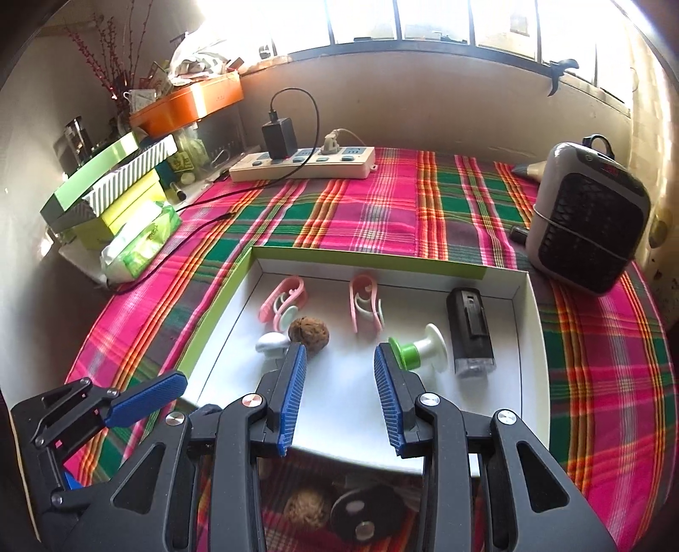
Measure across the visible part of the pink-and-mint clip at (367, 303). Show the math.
True span ≈ 2.3 cm
Edge pixels: (350, 306), (380, 302)
Span in the image = sqrt((380 - 350)^2 + (306 - 302)^2) = 30 px
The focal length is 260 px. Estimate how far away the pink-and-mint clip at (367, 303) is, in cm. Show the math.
Distance = focal length * true span / span in the image = 260 * 2.3 / 30 = 19.9 cm
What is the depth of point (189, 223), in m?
0.354
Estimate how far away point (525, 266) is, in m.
0.213
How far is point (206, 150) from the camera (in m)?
0.463
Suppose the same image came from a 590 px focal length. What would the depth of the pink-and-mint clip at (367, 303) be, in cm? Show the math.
Distance = focal length * true span / span in the image = 590 * 2.3 / 30 = 45.2 cm
